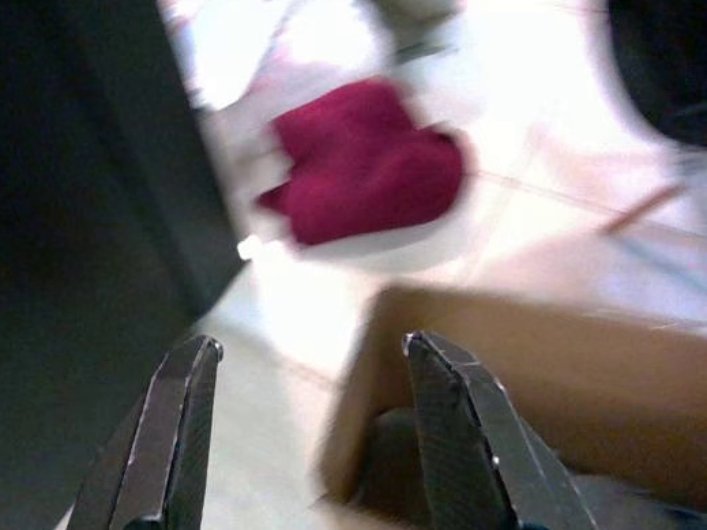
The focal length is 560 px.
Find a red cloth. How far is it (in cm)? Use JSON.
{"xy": [365, 166], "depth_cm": 89.1}
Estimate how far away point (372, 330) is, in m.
0.474
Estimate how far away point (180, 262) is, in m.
0.805
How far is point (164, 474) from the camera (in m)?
0.070
